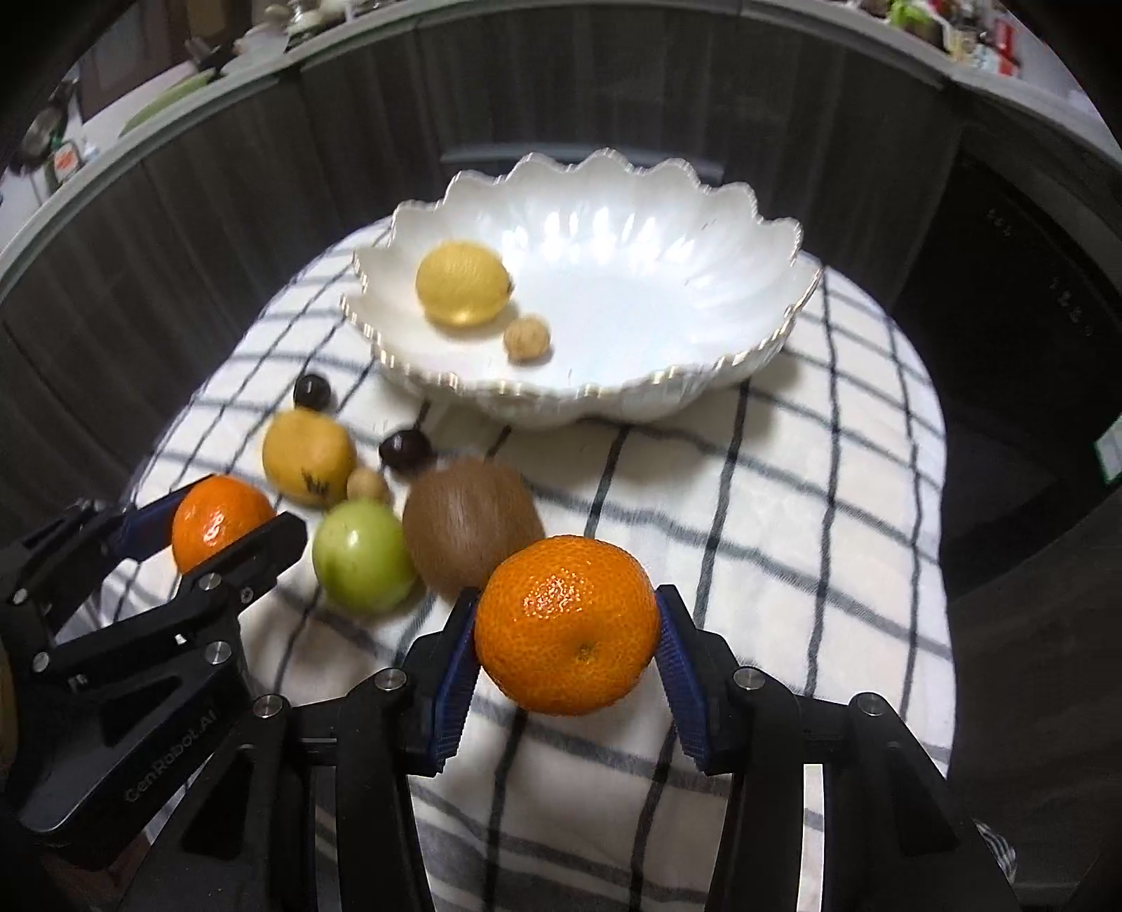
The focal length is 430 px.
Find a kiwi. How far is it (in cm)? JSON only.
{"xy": [469, 514], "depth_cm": 15.6}
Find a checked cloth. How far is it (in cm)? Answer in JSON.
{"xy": [785, 501], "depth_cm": 20.2}
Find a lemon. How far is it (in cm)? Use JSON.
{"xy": [465, 286], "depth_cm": 23.5}
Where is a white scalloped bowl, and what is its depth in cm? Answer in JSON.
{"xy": [664, 290], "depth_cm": 28.3}
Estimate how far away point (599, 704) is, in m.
0.095
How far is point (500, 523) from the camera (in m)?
0.157
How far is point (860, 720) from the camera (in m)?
0.057
